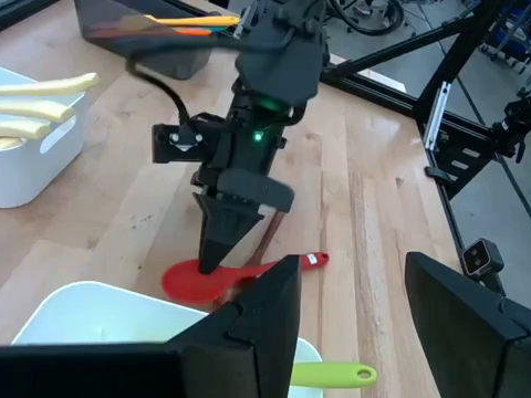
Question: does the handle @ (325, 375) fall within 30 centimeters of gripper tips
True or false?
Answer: True

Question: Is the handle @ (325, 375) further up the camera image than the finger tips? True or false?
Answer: False

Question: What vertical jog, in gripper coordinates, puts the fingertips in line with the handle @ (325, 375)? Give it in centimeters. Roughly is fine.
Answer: 14 down

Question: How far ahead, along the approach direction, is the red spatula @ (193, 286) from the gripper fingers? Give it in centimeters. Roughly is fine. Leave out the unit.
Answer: 18

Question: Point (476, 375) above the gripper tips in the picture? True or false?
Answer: False

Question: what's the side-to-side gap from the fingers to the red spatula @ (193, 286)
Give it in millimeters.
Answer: 124 to the left

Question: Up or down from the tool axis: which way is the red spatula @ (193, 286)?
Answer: down

